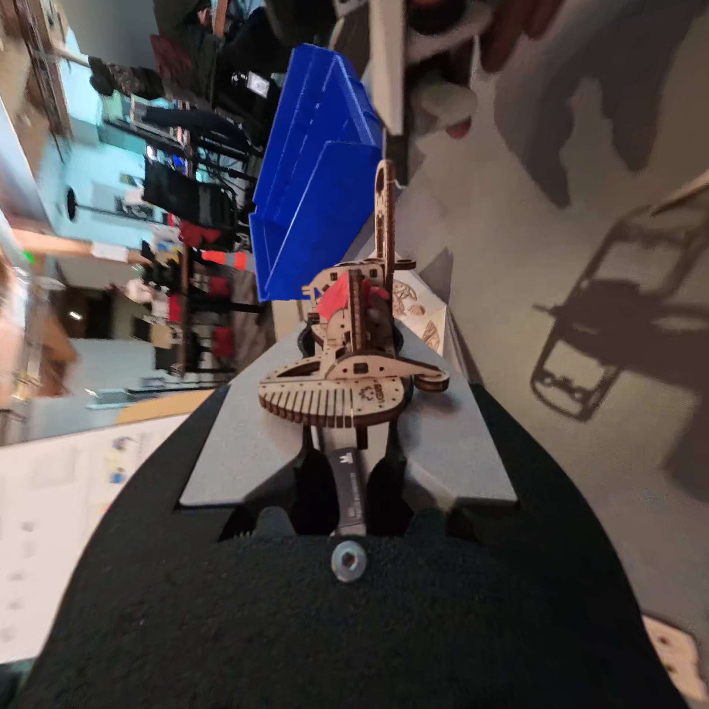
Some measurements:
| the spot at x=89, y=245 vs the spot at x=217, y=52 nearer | The spot at x=217, y=52. |
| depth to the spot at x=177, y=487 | 0.06 meters. |
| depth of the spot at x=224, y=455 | 0.07 meters. |
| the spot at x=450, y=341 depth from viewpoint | 0.28 meters. |
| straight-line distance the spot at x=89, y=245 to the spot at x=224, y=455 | 6.61 meters. |
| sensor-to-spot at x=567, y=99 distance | 0.21 meters. |
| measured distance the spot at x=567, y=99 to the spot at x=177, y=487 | 0.32 meters. |
